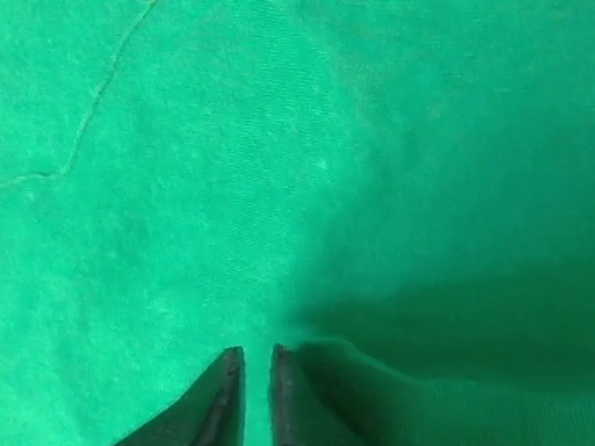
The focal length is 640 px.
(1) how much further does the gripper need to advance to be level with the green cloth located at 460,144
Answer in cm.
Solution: 2.6 cm
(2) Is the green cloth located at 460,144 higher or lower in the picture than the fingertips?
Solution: higher
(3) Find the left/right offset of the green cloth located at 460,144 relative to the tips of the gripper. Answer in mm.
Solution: right: 42 mm
